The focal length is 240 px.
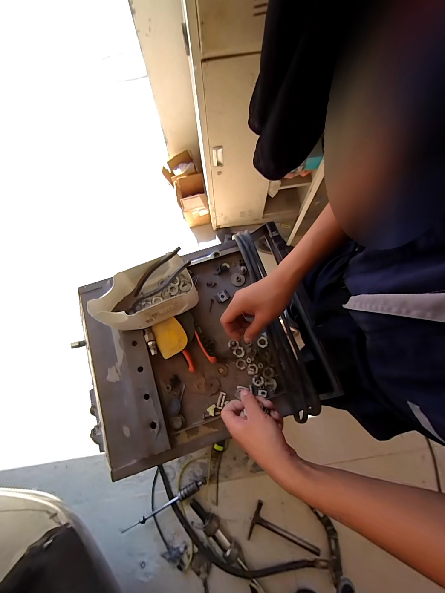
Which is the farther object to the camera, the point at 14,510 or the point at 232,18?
the point at 14,510

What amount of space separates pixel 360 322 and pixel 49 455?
1.684 meters

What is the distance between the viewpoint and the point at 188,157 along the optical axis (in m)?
1.524

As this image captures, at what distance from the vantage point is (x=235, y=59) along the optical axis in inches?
28.79

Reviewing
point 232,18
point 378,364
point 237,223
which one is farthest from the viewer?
point 237,223

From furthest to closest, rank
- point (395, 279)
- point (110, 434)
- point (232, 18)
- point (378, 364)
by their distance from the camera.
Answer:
point (232, 18) → point (110, 434) → point (378, 364) → point (395, 279)

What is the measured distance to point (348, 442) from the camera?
4.008ft

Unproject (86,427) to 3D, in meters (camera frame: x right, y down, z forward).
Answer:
(-0.759, 0.732, 1.347)

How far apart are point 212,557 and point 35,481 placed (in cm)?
95.2

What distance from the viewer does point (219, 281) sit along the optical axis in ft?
1.735

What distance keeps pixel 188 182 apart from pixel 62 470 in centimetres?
173.3

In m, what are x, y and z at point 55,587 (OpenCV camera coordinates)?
(-0.446, 0.776, 0.643)

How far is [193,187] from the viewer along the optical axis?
1.523m

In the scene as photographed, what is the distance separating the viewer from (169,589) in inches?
42.27

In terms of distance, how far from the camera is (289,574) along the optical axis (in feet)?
3.537

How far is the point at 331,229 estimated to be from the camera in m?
0.341

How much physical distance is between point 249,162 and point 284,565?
1.810 meters

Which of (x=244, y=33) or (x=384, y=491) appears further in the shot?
(x=244, y=33)

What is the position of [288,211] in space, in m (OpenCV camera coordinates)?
(0.429, -0.551, 1.561)

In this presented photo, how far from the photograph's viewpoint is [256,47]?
0.708 metres

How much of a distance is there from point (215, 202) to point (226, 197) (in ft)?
0.214

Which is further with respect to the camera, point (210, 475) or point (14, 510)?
point (210, 475)

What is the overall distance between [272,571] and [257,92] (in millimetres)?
1804
